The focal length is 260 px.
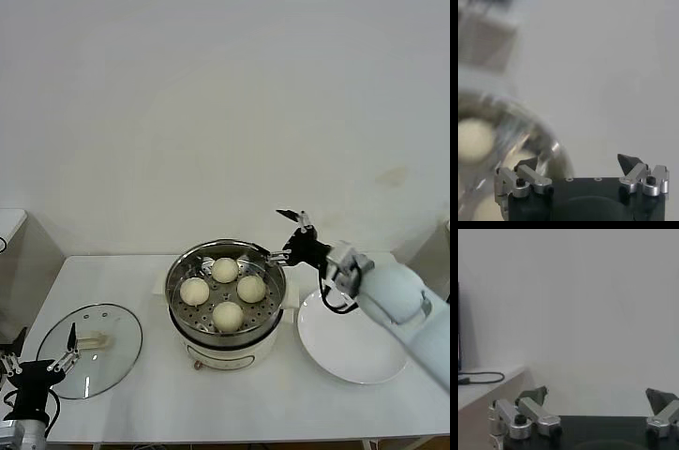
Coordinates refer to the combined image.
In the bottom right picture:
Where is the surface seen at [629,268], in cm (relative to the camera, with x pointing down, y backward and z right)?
(-18.4, -63.9, 15.9)

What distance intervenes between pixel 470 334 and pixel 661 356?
1.760 feet

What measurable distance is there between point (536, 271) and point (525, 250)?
0.222 feet

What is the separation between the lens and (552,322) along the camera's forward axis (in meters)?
0.70

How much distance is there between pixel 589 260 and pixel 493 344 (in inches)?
13.98

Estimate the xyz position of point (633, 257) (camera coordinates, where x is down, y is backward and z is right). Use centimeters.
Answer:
(-21.1, -63.5, 16.6)

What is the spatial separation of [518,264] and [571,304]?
0.610 ft

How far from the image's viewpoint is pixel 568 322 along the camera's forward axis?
2.251ft

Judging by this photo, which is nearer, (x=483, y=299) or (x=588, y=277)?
(x=588, y=277)

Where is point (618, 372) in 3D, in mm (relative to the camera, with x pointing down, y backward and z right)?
(86, -667, 132)

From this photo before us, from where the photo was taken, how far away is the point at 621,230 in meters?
0.64

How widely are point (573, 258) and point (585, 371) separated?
0.30 meters

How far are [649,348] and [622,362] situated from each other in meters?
0.08

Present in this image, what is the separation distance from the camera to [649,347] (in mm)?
643

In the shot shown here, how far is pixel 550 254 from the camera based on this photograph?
2.244 ft

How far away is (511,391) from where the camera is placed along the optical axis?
0.74 m

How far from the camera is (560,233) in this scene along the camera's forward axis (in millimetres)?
674

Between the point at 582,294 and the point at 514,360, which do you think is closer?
the point at 582,294

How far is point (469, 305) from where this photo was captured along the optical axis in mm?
749

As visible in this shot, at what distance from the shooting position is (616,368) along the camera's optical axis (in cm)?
66.7

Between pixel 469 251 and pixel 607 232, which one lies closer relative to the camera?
pixel 607 232
